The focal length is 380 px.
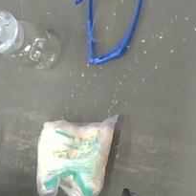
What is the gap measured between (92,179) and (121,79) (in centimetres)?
10.7

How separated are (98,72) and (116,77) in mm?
21

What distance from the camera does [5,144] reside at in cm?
43.3

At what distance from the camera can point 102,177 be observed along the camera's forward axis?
1.220 ft

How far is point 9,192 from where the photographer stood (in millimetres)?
424

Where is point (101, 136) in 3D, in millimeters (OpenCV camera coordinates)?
(3, 38, 370)

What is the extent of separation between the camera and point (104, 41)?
0.405m

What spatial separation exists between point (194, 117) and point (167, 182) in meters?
0.068

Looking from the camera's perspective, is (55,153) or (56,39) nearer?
(55,153)

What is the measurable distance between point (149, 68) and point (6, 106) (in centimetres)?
17.1

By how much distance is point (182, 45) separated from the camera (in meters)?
0.378

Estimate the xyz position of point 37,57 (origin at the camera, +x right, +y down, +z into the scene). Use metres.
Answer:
(-0.063, -0.041, 0.393)

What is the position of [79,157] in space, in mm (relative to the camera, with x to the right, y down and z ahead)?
(-18, 58, 364)

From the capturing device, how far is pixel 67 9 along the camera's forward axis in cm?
42.4

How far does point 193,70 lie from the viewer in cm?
37.2

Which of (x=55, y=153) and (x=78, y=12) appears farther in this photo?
(x=78, y=12)

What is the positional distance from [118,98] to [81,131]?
5.1 centimetres

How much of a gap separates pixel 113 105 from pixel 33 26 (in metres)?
0.112

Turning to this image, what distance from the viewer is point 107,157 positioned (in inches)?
14.81

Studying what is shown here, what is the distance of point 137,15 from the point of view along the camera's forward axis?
39.5cm
